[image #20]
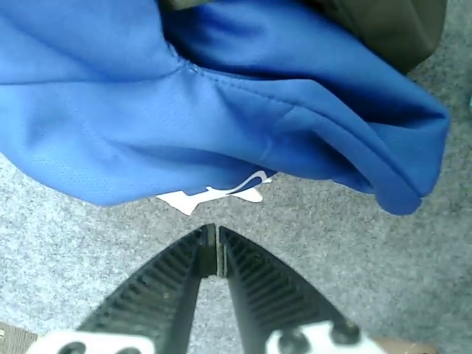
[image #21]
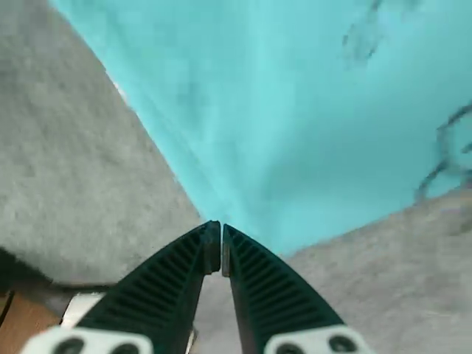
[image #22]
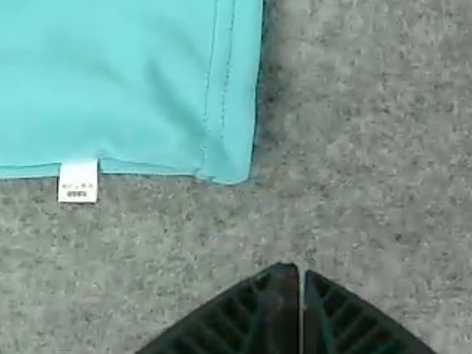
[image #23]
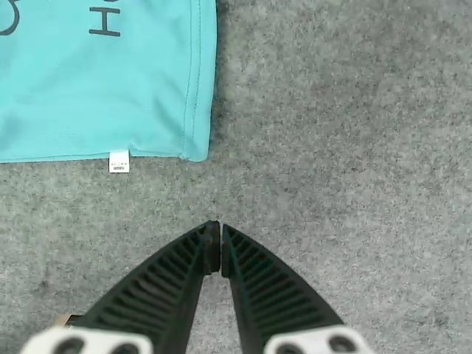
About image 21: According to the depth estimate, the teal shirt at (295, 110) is 0.146 m from the camera.
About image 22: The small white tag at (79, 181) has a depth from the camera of 0.264 m.
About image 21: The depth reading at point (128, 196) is 0.190 m.
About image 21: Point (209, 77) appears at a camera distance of 0.141 m.
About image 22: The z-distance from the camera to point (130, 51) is 0.255 m.
